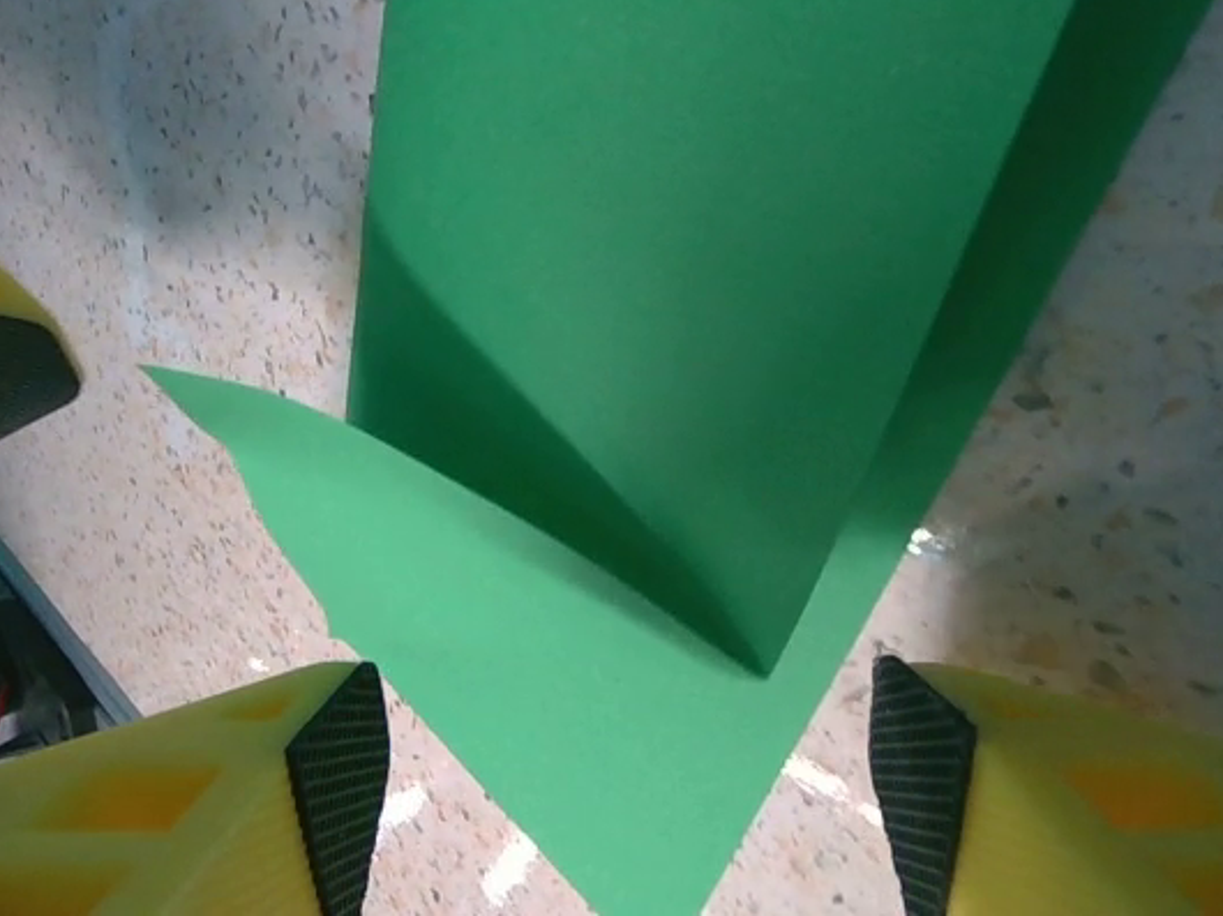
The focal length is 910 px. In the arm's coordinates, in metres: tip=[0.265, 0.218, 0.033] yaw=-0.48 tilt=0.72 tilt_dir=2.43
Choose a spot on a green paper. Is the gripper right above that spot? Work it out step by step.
Green paper: pixel (764, 102)
Spot straight below the gripper: (752, 612)
Gap right in the picture ~ 0.001 m
Gap up in the picture ~ 0.059 m
Picture right, in the arm's axes = (cos(yaw), sin(yaw)) = (cos(-0.48), sin(-0.48)) = (0.887, -0.462)
Picture up, in the arm's axes = (-sin(yaw), cos(yaw)) = (0.462, 0.887)
Move = gap right * picture right + gap up * picture up = 0.001 * (0.887, -0.462) + 0.059 * (0.462, 0.887) = (0.028, 0.052) m
Goal = tip + move = (0.265, 0.218) + (0.028, 0.052) = (0.293, 0.270) m
Length of the move = sqrt(0.028**2 + 0.052**2) = 0.059 m
Lined up (within 0.02 m)? 0.059 >= 0.02, so no
